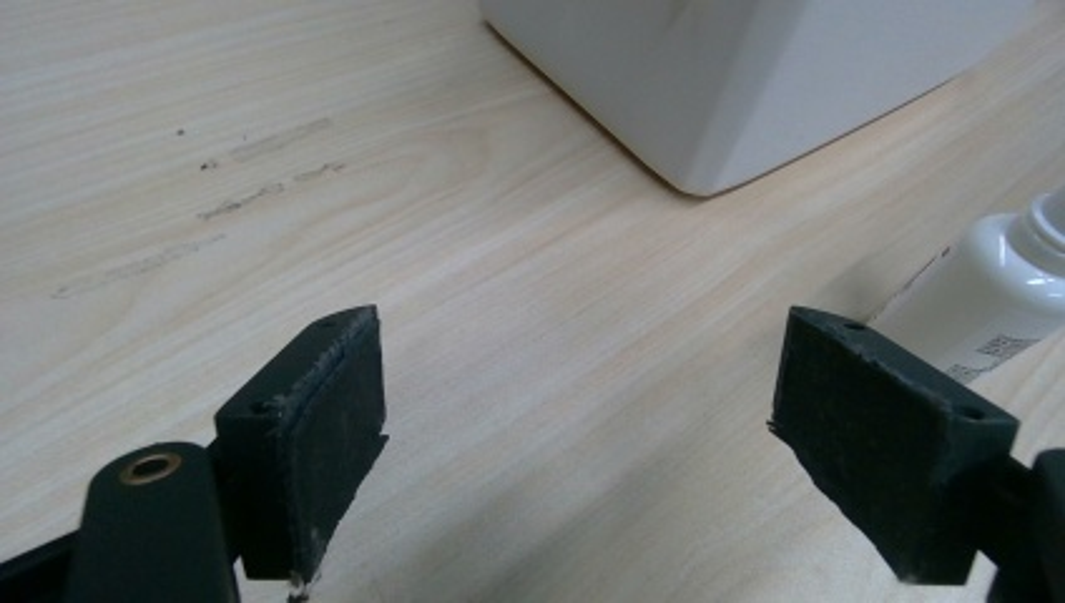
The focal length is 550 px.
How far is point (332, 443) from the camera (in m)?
0.076
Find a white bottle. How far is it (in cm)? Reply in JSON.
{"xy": [978, 307], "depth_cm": 13.3}
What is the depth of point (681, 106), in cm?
17.5
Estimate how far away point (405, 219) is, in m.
0.189
